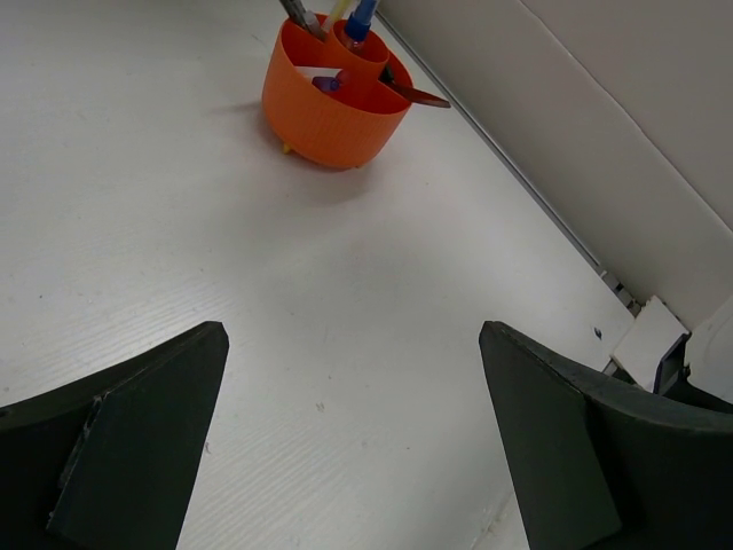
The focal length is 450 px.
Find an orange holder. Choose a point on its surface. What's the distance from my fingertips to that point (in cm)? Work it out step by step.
Where the fingertips would meet: pixel (352, 330), depth ≈ 14.9 cm
Orange holder: pixel (339, 128), depth ≈ 42.9 cm
Forward = object depth − fingertip depth = 42.9 − 14.9 = 28.0 cm
Right of the fingertips ≈ -2.3 cm
Down from the fingertips ≈ -16.2 cm
Straight-line distance = √(forward² + right² + down²) = √(28.0² + (-2.3)² + (-16.2)²) = 32.4 cm
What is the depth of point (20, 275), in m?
0.30
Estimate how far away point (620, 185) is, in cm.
64.3
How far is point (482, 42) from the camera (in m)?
0.70
